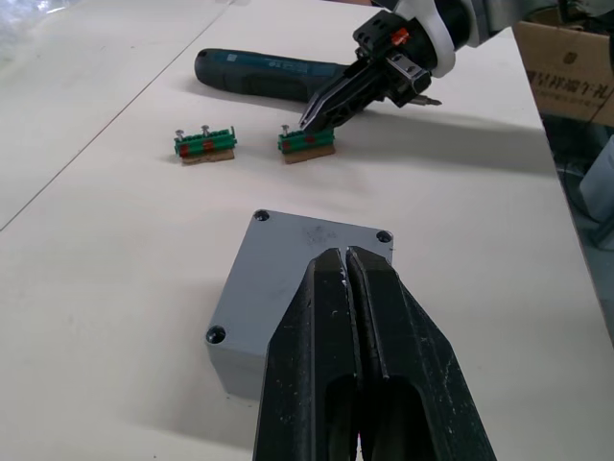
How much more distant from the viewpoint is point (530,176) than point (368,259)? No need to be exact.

Something like 23 cm.

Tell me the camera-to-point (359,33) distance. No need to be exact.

The depth is 27 cm.

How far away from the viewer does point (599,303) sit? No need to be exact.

24 cm from the camera.

